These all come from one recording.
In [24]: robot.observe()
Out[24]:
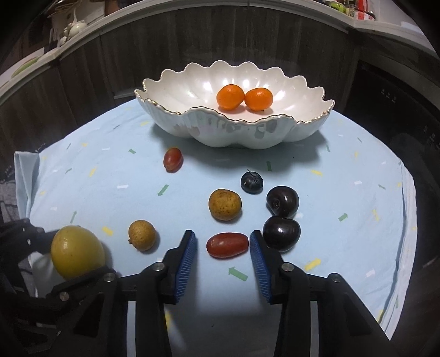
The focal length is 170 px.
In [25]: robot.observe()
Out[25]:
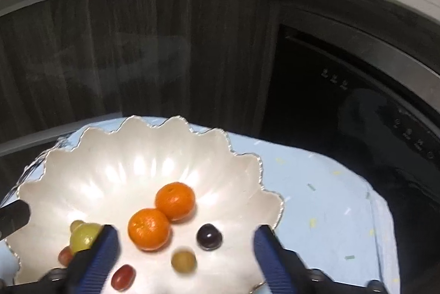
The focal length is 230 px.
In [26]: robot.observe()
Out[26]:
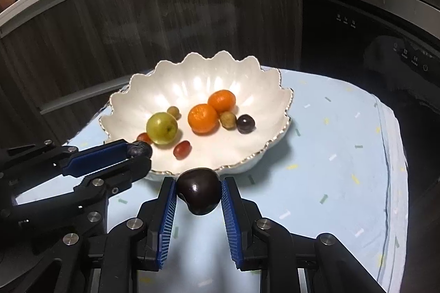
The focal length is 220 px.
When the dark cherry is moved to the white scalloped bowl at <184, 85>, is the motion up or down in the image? up
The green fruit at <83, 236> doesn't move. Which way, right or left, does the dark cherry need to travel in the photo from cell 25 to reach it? left
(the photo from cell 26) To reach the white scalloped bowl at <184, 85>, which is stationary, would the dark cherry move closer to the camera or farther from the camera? farther
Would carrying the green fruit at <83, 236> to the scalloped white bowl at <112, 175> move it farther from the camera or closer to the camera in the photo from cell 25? farther
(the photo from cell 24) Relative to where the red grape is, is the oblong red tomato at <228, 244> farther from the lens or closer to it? closer
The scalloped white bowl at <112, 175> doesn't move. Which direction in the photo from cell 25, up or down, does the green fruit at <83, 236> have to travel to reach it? up
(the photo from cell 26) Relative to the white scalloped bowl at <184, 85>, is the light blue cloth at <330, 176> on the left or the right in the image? right
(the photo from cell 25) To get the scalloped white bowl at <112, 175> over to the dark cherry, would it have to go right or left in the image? right
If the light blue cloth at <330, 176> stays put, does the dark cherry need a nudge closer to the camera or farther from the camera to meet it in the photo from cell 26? farther
